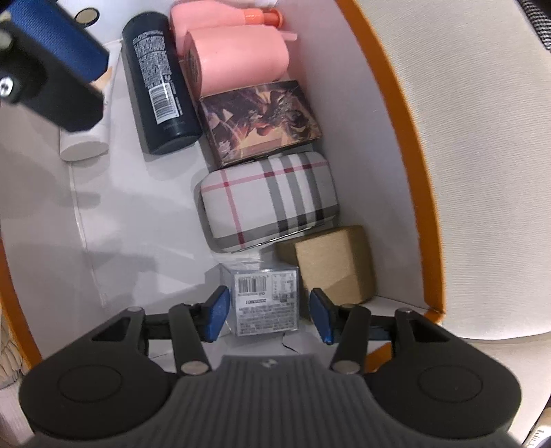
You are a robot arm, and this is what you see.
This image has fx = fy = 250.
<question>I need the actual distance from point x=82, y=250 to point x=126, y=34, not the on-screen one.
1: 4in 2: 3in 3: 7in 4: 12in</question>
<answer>3</answer>
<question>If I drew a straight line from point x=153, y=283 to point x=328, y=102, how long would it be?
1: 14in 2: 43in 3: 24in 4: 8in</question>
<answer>4</answer>
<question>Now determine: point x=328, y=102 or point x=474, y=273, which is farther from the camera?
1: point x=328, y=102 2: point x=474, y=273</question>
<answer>2</answer>
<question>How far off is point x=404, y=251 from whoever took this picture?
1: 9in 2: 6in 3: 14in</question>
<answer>2</answer>
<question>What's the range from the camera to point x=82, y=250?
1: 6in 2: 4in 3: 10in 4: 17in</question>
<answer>1</answer>
